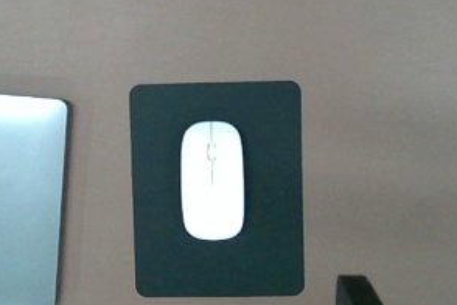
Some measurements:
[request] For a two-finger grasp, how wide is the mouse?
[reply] 5.8 cm
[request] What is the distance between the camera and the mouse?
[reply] 56.3 cm
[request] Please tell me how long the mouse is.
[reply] 11.1 cm
